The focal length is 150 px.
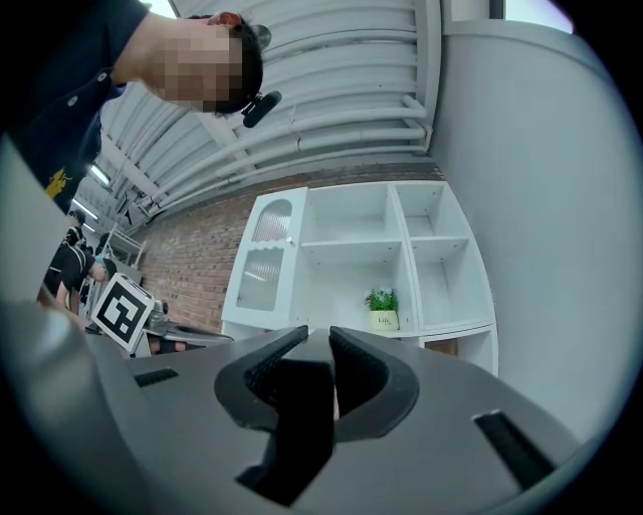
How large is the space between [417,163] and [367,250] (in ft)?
3.828

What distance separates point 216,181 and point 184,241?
76.9 cm

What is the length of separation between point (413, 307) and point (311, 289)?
1.476ft

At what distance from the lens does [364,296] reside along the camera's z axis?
68.3cm

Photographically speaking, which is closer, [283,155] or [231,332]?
[231,332]

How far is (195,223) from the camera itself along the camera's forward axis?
1453 millimetres

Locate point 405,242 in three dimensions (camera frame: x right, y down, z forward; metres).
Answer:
(0.304, -0.044, 0.508)

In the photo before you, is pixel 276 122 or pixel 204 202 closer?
pixel 276 122

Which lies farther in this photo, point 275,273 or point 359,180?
point 359,180

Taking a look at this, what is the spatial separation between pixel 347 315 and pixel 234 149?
1.509m

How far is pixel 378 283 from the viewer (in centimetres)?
69.4

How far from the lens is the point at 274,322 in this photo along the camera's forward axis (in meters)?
0.472

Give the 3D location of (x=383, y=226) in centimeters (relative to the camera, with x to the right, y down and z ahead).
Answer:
(35.1, -16.0, 81.9)

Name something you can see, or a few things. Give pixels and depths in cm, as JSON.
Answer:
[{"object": "potted plant", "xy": [381, 307], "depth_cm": 56.3}, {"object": "white shelf", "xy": [351, 241], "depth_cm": 55.7}]

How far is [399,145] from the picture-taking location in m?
1.012

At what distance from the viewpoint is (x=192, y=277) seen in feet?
3.620

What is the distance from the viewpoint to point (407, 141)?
97.4cm

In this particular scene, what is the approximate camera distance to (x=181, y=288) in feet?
3.563
